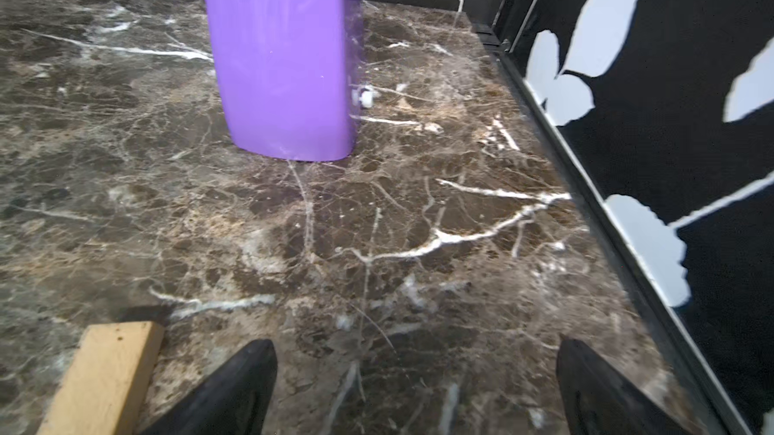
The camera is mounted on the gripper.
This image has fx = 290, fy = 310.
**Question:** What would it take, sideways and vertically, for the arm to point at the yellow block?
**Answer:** Left 4.9 inches, then down 1.4 inches

